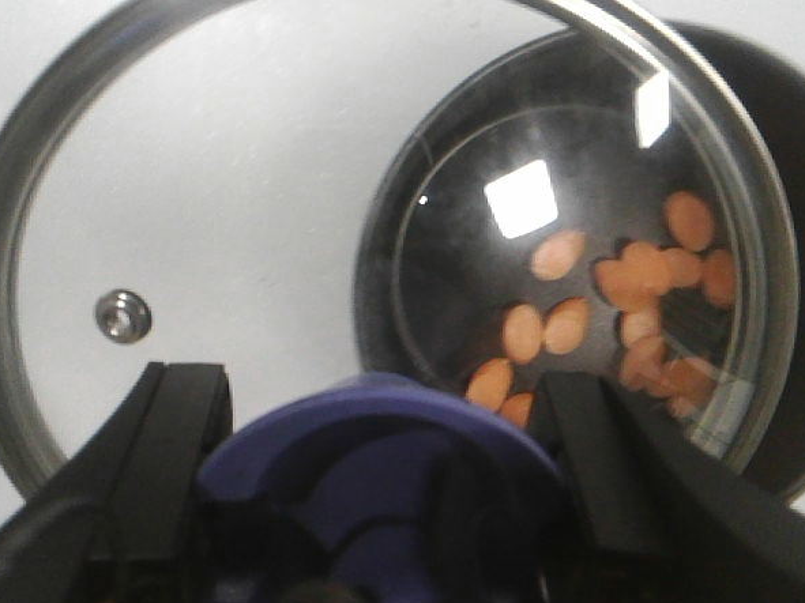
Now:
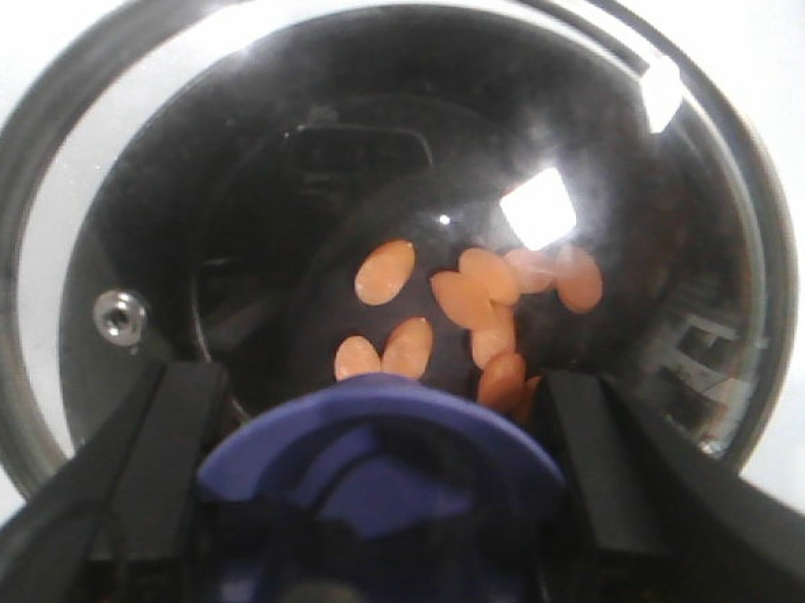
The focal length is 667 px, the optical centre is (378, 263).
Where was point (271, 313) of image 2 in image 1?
[461, 290]
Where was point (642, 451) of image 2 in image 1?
on the gripper
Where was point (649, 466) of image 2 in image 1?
on the gripper
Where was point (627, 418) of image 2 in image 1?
on the gripper
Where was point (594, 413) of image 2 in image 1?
on the gripper
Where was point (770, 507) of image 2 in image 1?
on the gripper
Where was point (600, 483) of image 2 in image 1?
on the gripper
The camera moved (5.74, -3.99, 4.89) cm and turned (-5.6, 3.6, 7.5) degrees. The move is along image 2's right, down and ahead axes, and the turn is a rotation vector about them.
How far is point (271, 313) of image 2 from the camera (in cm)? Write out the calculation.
In image 1: (461, 290)
Lens distortion: small
With the camera's turn undone = (461, 290) rotated by (5.6, -3.6, -7.5) degrees = (417, 217)
Parallax in x = 417 - 271 = 146 px
Pixels from centre = 417 - 378 = 39 px
Depth = (focal length · move right - pixels from centre · move ahead) / parallax = (667 · 5.74 - 39 · 4.89) / 146 = (3828.58 - 190.71) / 146 = 3637.87 / 146 = 24.9 cm
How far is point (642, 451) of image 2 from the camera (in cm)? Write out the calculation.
In image 1: it moves with the camera, so can't triangulate
Depth ≈ 9.4 cm
